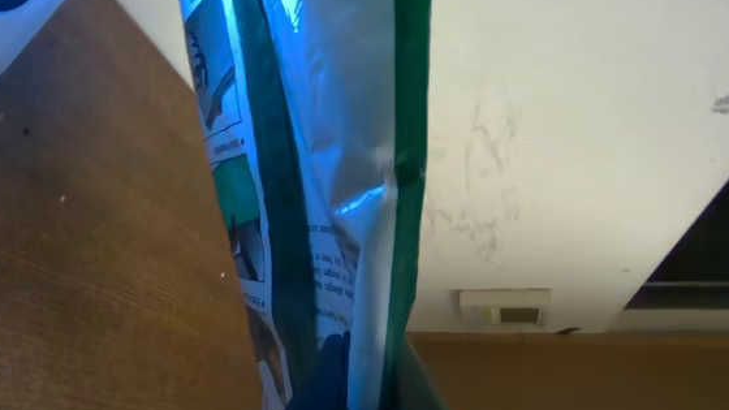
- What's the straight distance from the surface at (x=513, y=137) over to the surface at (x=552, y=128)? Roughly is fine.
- 0.03 m
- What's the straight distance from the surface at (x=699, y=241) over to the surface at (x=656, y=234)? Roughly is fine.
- 0.06 m
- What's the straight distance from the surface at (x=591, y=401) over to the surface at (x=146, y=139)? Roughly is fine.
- 0.78 m
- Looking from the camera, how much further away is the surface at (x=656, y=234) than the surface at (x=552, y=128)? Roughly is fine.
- 0.12 m
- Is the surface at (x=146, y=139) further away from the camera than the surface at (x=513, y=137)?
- No
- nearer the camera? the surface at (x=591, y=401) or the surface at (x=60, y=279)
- The surface at (x=60, y=279)
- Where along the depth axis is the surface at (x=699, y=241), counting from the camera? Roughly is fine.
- 0.43 m
